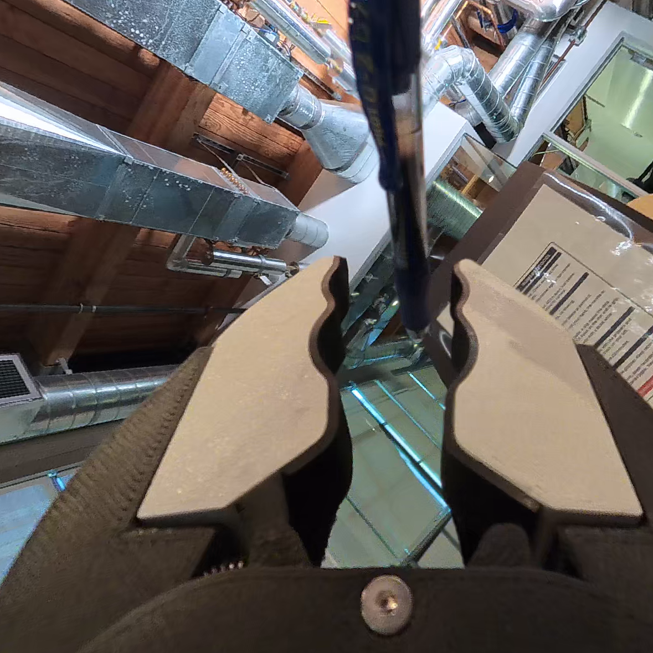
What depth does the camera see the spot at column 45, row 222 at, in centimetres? 273.0 centimetres
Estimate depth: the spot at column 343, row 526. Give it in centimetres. 363.5 centimetres
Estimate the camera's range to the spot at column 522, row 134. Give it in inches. 143.6 inches
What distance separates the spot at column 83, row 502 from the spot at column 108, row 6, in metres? 2.010 metres
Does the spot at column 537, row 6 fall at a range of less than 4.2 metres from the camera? yes
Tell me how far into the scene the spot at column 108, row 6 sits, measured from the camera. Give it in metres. 1.596 metres
